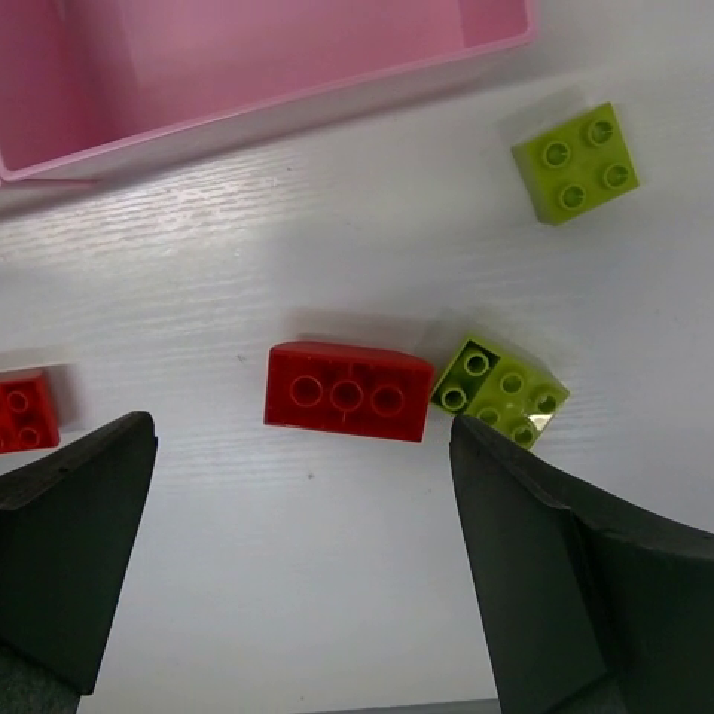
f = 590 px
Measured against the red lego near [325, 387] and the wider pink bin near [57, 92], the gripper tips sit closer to the red lego.
